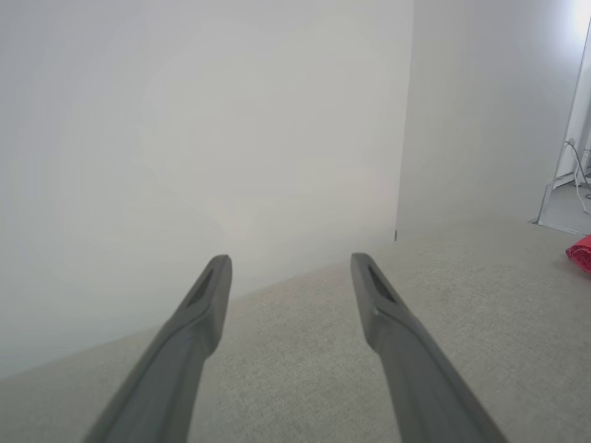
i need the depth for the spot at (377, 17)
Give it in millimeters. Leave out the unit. 517
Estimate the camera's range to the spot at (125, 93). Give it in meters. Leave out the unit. 0.368
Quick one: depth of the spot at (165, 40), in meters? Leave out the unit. 0.368
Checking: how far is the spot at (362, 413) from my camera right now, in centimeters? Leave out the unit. 20.1
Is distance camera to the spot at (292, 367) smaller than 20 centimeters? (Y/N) N
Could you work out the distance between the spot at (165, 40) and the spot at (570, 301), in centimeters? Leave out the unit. 54.0
